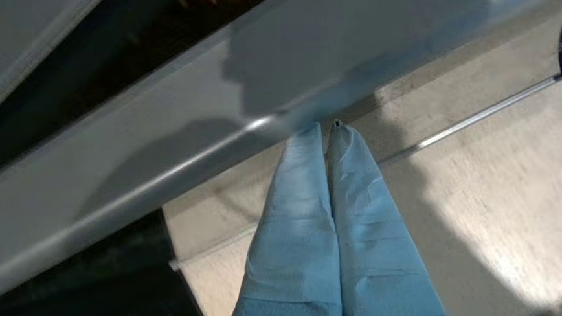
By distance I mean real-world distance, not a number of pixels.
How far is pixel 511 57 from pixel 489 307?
0.209m

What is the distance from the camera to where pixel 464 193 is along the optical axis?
352mm

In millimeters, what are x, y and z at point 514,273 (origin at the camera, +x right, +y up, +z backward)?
(191, -95, -337)

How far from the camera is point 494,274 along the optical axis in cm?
34.2

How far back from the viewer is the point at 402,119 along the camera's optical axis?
1.216 ft

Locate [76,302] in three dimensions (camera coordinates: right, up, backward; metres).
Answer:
(-0.226, -0.159, -0.457)

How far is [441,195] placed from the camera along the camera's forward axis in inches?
14.06

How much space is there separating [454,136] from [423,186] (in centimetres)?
4.9

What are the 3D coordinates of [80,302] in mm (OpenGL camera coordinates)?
(-220, -159, -455)

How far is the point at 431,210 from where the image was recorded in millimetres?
359

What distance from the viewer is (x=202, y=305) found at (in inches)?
16.36

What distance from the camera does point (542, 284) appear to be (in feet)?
1.087

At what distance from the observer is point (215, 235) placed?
41.3 centimetres

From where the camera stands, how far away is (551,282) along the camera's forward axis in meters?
0.330

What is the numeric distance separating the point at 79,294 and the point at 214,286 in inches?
6.42
